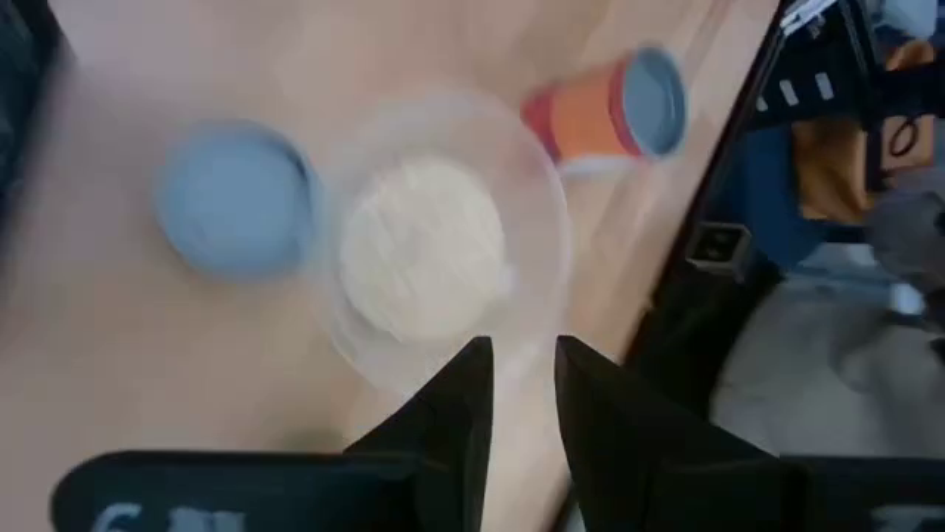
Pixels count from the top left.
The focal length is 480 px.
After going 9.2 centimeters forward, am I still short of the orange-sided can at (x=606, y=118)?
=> yep
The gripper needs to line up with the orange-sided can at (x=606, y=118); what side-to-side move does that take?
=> 63 millimeters to the right
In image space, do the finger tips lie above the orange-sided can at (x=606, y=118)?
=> nope
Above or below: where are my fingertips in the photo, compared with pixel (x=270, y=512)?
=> above
